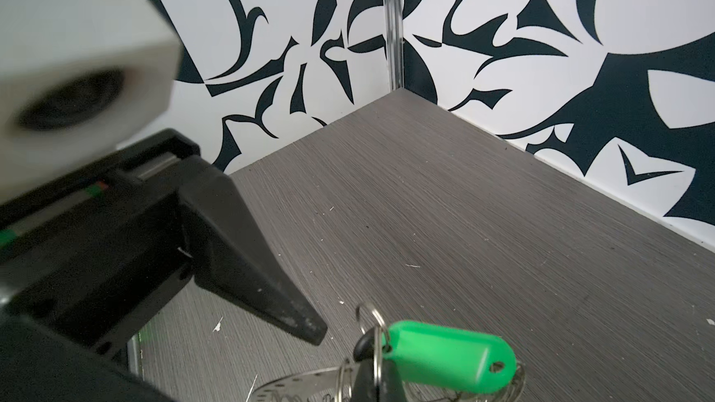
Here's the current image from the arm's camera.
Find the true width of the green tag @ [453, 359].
2.1 cm

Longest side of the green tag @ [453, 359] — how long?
4.4 cm

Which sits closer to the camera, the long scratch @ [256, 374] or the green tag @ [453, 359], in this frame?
the green tag

